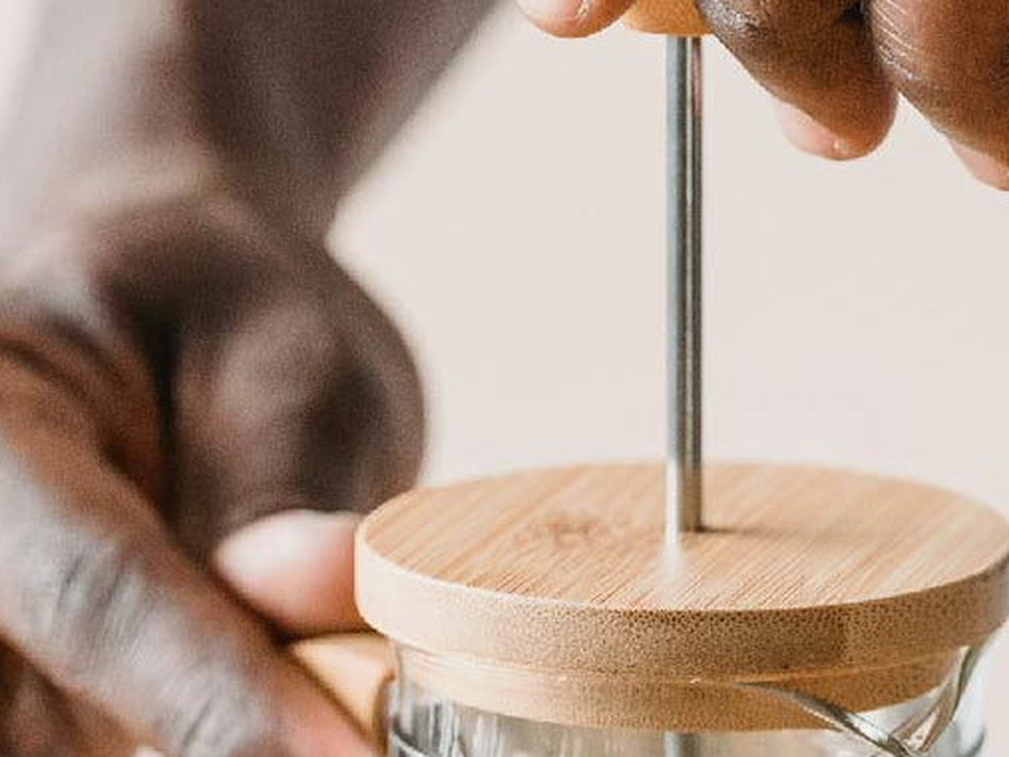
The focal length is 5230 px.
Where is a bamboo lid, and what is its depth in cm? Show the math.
Pixel: (693, 590)
Edge pixels: (359, 570), (1008, 582)
Size in pixels = √((1008 − 359)² + (582 − 570)²) = 649 px
Real size ≈ 8.2 cm
Depth = focal length × real size / size in pixels = 5230 × 8.2 / 649 = 66.1 cm
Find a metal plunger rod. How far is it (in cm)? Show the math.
Pixel: (683, 287)
Edge pixels: (677, 536), (683, 36)
Size in pixels = √((683 − 677)² + (536 − 36)²) = 500 px
Real size ≈ 6.5 cm
Depth = focal length × real size / size in pixels = 5230 × 6.5 / 500 = 68.0 cm
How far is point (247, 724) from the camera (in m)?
0.732
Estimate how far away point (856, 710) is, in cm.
65.6
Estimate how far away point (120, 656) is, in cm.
75.0
